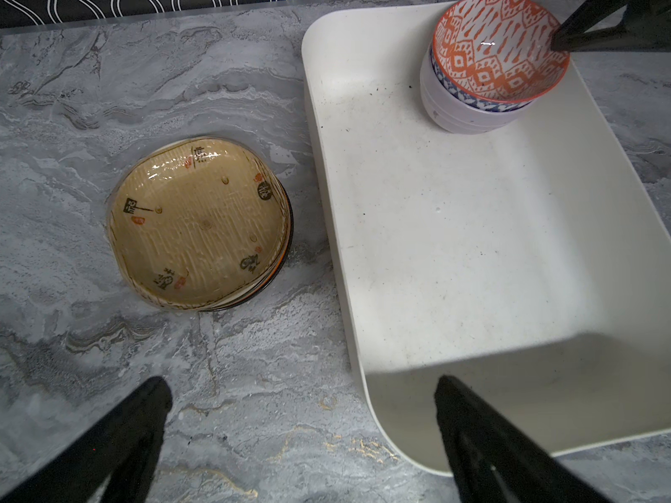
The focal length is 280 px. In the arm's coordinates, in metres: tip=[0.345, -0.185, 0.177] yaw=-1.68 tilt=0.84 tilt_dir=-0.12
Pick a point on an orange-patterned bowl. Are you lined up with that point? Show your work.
Orange-patterned bowl: pixel (495, 47)
Going straight down, the gripper lands at: (297, 371)
Offset right in the image ≈ 0.210 m
Offset up in the image ≈ 0.297 m
Image right, in the arm's axes = (cos(yaw), sin(yaw)) = (cos(-1.68), sin(-1.68)) = (-0.109, -0.994)
Image up, in the arm's axes = (-sin(yaw), cos(yaw)) = (0.994, -0.109)
Move = offset right × image right + offset up × image up = 0.210 × (-0.109, -0.994) + 0.297 × (0.994, -0.109) = (0.272, -0.241) m
Goal = tip + move = (0.345, -0.185) + (0.272, -0.241) = (0.617, -0.426) m
Distance to move = √(0.272² + (-0.241)²) = 0.363 m
Lined up (within 0.02 m)? 0.363 ≥ 0.02, so no
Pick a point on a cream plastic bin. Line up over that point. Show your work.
Cream plastic bin: pixel (474, 239)
Going straight down, the gripper lands at: (297, 371)
Offset right in the image ≈ 0.181 m
Offset up in the image ≈ 0.115 m
Image right, in the arm's axes = (cos(yaw), sin(yaw)) = (cos(-1.68), sin(-1.68)) = (-0.109, -0.994)
Image up, in the arm's axes = (-sin(yaw), cos(yaw)) = (0.994, -0.109)
Move = offset right × image right + offset up × image up = 0.181 × (-0.109, -0.994) + 0.115 × (0.994, -0.109) = (0.095, -0.192) m
Goal = tip + move = (0.345, -0.185) + (0.095, -0.192) = (0.440, -0.377) m
Distance to move = √(0.095² + (-0.192)²) = 0.214 m
Already lined up (within 0.02 m)? 0.214 ≥ 0.02, so no
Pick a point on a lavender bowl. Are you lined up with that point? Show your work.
Lavender bowl: pixel (465, 117)
Going straight down, the gripper lands at: (297, 371)
Offset right in the image ≈ 0.160 m
Offset up in the image ≈ 0.210 m
Image right, in the arm's axes = (cos(yaw), sin(yaw)) = (cos(-1.68), sin(-1.68)) = (-0.109, -0.994)
Image up, in the arm's axes = (-sin(yaw), cos(yaw)) = (0.994, -0.109)
Move = offset right × image right + offset up × image up = 0.160 × (-0.109, -0.994) + 0.210 × (0.994, -0.109) = (0.191, -0.182) m
Goal = tip + move = (0.345, -0.185) + (0.191, -0.182) = (0.536, -0.367) m
Distance to move = √(0.191² + (-0.182)²) = 0.264 m
Lined up (within 0.02 m)? 0.264 ≥ 0.02, so no
